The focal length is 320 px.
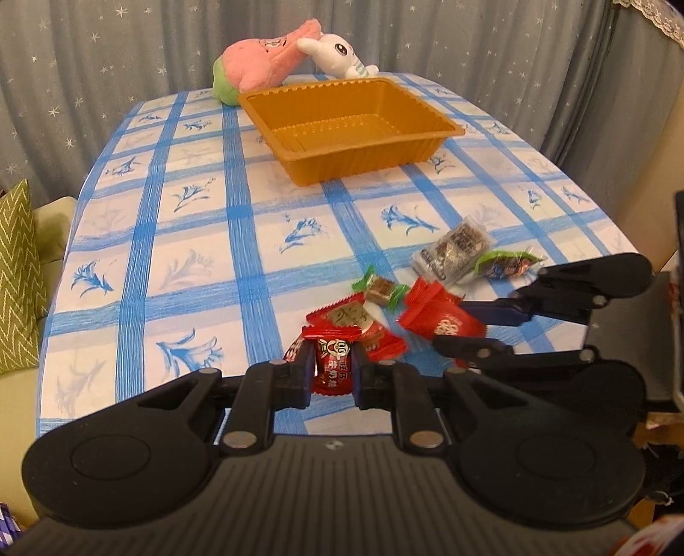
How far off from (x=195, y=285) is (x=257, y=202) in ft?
0.428

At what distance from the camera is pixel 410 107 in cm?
46.0

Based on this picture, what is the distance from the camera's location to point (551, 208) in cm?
39.6

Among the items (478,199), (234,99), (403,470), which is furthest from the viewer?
(234,99)

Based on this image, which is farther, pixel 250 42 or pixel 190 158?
pixel 250 42

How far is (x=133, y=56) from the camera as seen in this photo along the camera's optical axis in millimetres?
547

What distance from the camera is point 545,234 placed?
13.91 inches

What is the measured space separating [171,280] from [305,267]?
12.9 centimetres

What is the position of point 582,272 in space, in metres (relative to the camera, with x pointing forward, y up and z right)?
(0.158, -0.001, 0.158)

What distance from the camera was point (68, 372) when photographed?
0.653ft

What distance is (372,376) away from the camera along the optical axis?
10.2 centimetres

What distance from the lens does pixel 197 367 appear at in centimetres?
22.4

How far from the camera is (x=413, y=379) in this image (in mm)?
89

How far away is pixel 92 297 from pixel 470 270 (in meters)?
0.374

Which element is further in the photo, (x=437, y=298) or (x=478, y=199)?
(x=478, y=199)

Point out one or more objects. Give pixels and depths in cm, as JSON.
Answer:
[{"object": "small red candy", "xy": [332, 364], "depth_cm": 14.1}, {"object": "empty orange tray", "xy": [355, 128], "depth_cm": 48.5}, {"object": "blue-checked tablecloth", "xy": [180, 240], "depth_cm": 31.1}, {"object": "white bunny plush", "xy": [338, 54], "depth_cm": 50.1}, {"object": "green-edged packet", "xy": [507, 265], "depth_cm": 28.3}, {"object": "pink plush", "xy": [261, 60], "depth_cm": 48.5}]

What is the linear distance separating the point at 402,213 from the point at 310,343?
255 millimetres

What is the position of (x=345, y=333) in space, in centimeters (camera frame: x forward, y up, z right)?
(15.1, -3.0, 0.5)
